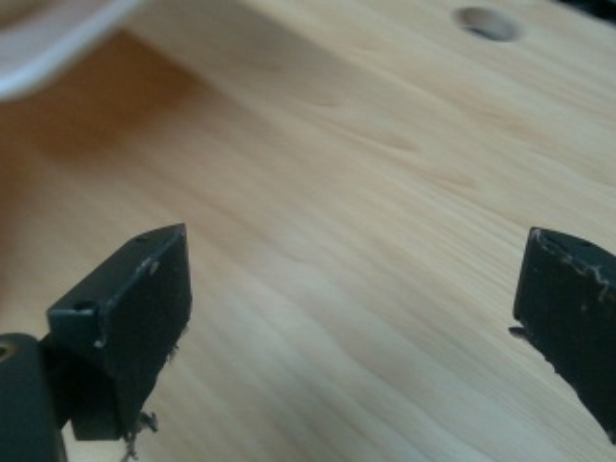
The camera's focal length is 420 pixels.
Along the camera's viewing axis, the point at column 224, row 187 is 192 mm out.
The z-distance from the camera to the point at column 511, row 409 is 151 mm.
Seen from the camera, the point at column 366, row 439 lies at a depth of 139 mm.
